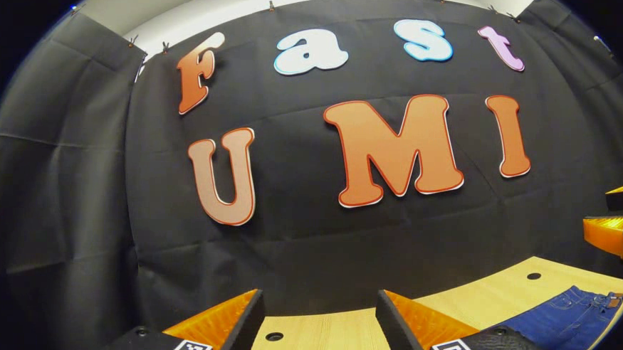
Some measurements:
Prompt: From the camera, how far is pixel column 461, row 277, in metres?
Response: It's 0.393 metres away.

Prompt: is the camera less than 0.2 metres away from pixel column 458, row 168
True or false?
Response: false

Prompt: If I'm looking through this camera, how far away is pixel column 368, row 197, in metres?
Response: Depth: 0.435 metres.

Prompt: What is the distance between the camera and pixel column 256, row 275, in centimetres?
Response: 45.3 centimetres, roughly.

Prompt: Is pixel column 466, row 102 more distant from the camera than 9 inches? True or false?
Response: true

